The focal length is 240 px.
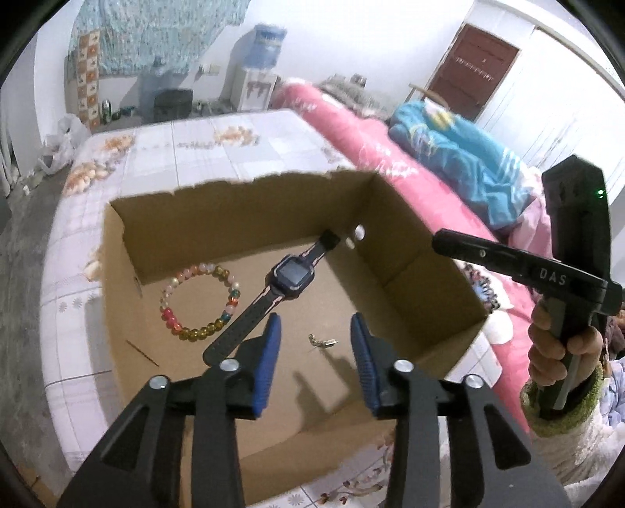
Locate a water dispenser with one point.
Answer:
[261,62]

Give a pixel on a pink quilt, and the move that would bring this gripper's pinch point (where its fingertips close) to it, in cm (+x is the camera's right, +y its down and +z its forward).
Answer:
[351,129], offset (9.8, -37.7, 40.7)

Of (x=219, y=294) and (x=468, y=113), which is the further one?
(x=468, y=113)

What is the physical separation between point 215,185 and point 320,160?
319mm

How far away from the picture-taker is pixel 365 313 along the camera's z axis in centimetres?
28.5

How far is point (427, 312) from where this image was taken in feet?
0.851

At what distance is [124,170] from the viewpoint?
0.292 m

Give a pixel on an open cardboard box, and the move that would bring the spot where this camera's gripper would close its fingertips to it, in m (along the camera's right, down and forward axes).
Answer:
(234,223), offset (-0.078, -0.075, 0.099)

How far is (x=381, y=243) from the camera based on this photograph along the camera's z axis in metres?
0.301

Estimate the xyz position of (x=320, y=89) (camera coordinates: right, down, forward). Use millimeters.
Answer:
(27, -616, 686)

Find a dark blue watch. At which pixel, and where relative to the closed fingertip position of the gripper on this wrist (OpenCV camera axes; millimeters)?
(291, 275), offset (-23, -22, 135)

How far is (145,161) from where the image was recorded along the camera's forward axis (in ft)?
1.049

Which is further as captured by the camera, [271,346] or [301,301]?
[301,301]

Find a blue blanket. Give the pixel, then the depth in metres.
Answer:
(460, 156), 0.533 metres

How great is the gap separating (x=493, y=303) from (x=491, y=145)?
1.834 feet

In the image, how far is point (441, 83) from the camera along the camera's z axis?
191.4cm

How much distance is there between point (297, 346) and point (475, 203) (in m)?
0.604

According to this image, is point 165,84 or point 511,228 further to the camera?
point 165,84

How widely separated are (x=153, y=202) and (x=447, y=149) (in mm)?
705

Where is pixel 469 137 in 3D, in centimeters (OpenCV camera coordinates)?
(50.8, -40.9, 57.9)

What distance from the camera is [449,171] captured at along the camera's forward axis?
563 mm

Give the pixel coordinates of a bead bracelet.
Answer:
(195,333)

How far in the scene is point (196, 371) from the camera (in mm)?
187
